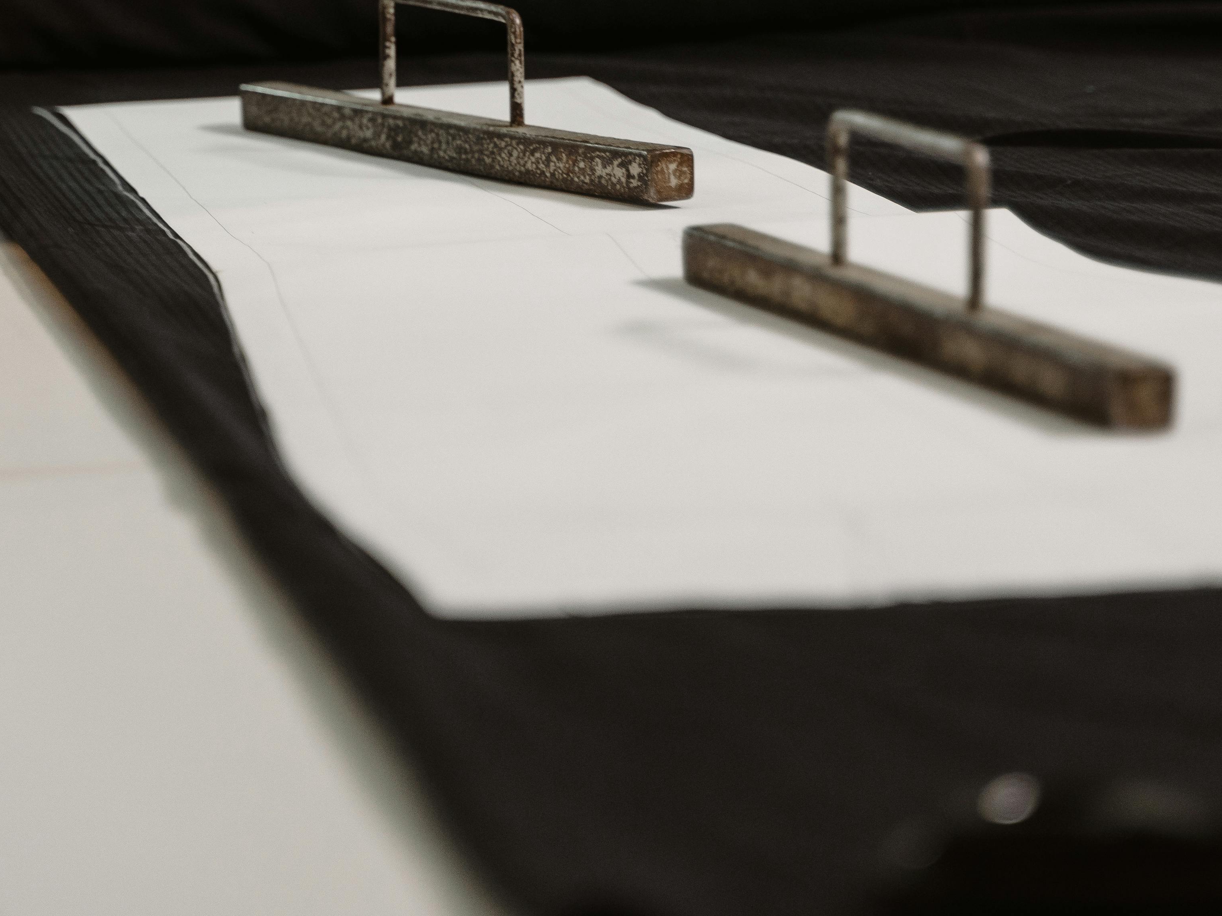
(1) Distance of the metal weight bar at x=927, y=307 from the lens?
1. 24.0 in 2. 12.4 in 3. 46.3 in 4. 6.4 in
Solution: 3.
